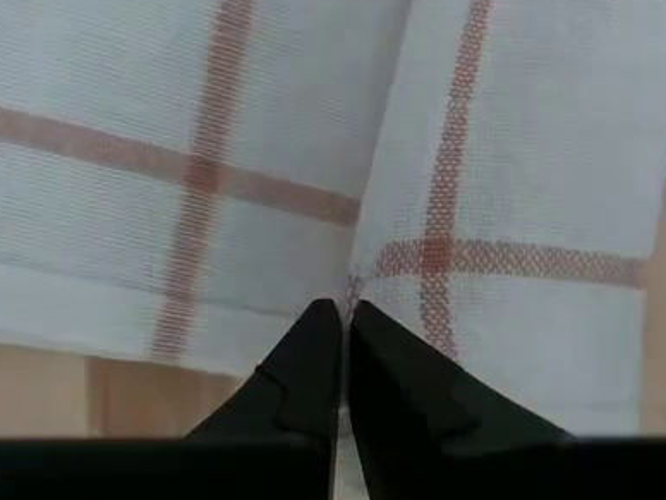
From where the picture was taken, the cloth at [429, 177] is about 12.8 cm away.
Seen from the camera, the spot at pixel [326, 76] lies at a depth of 12.6 cm.
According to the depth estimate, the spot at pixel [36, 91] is 11.4 cm from the camera.
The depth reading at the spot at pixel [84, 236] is 12.2 cm.
